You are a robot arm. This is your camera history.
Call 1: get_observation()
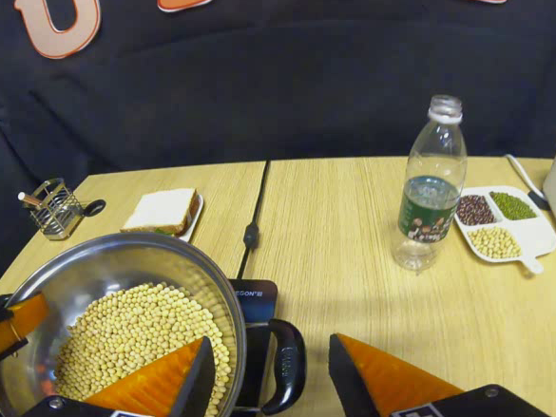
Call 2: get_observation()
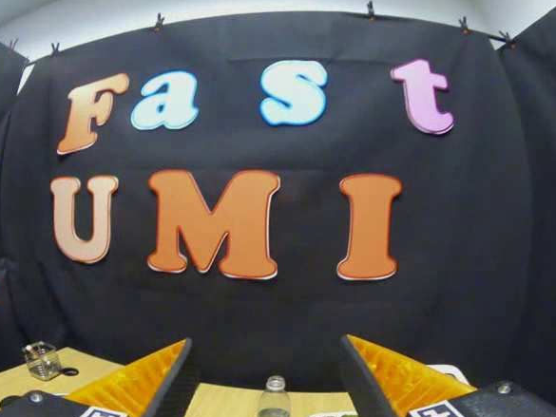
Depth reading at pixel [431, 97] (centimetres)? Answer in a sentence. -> The camera is 67.2 cm from pixel [431, 97].
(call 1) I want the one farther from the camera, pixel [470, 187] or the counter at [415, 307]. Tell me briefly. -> Looks like pixel [470, 187].
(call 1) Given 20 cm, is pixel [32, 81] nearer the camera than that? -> No
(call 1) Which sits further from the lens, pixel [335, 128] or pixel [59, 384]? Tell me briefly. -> Pixel [335, 128].
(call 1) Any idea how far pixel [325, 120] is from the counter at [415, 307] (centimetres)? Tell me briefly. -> roughly 42.4 cm
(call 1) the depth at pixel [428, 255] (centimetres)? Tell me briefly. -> 30.6 cm, roughly.
